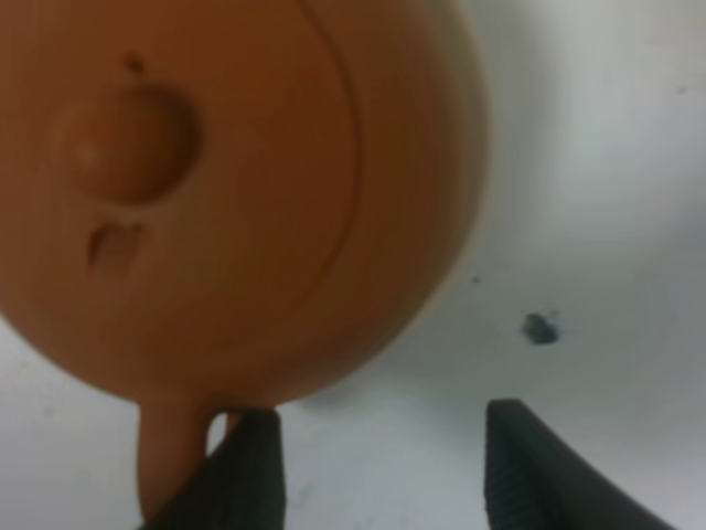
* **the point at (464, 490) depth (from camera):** 6.6 inches
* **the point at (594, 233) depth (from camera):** 6.2 inches
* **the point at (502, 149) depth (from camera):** 6.1 inches
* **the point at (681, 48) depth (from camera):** 5.9 inches
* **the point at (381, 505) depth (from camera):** 6.7 inches
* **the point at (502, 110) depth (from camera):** 6.0 inches
